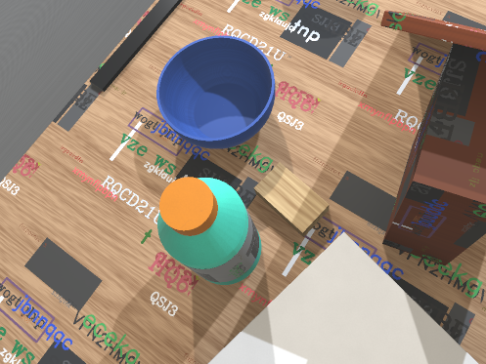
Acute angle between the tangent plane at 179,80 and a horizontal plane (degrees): 71
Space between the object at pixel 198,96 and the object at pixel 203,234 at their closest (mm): 40
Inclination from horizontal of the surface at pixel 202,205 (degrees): 0
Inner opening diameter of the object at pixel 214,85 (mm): 87
